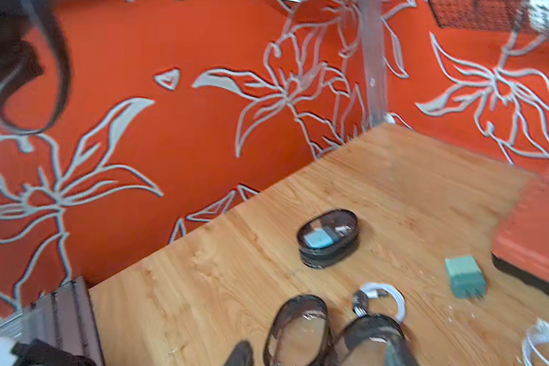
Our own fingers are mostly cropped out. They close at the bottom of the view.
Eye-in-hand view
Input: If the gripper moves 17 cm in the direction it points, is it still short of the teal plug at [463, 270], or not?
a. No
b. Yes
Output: b
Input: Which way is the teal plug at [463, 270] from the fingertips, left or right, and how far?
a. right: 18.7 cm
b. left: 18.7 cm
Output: a
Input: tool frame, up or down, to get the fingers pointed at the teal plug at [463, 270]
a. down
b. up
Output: a
